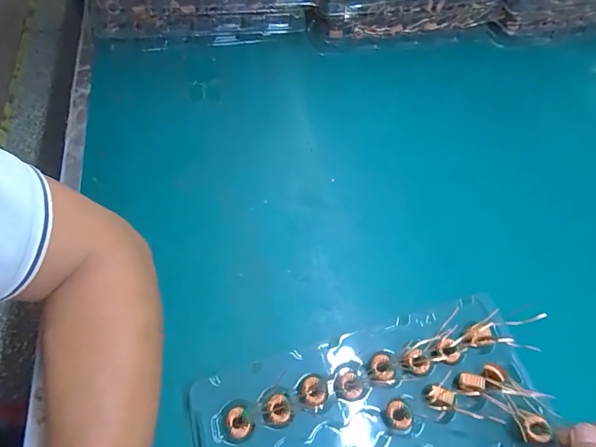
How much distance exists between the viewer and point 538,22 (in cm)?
59.0

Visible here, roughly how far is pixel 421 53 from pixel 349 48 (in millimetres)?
121

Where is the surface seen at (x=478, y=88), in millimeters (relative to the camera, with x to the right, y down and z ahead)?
(302, -225, 599)

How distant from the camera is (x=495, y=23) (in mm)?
582

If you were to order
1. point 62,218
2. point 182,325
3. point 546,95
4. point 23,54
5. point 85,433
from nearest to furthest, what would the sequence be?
point 85,433
point 62,218
point 182,325
point 546,95
point 23,54

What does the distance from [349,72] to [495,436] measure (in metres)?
0.48

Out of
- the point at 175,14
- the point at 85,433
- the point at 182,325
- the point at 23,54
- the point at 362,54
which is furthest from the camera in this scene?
the point at 23,54

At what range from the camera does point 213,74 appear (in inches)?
19.63

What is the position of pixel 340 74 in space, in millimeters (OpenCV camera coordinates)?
(63, -223, 535)

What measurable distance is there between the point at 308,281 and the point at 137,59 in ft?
1.28

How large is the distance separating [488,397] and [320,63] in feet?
1.53

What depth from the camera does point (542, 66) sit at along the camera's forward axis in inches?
23.79

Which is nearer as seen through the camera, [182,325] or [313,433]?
[313,433]

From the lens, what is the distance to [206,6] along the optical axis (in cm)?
48.5

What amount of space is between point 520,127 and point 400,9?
297 mm

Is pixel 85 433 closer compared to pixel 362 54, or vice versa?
pixel 85 433

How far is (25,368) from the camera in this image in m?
0.91

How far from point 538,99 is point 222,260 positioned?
1.974 feet

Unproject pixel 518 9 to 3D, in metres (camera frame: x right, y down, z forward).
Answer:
(0.353, -0.342, 0.573)

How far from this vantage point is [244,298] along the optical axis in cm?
34.5

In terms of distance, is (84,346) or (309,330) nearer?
(84,346)

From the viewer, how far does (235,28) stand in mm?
516

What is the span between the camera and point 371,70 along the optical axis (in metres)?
0.55
